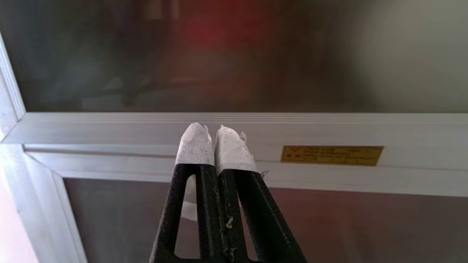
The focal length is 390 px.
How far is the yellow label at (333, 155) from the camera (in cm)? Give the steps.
True size ≈ 8.7 cm
Edge pixels: (281, 155), (380, 156)
Apparent size = sqrt((380 - 281)^2 + (156 - 155)^2) = 99 px
Depth = focal length * true size / apparent size = 390 * 8.7 / 99 = 34.3 cm
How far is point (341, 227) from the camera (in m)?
0.421
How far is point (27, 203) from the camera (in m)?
0.450
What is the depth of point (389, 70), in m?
0.319
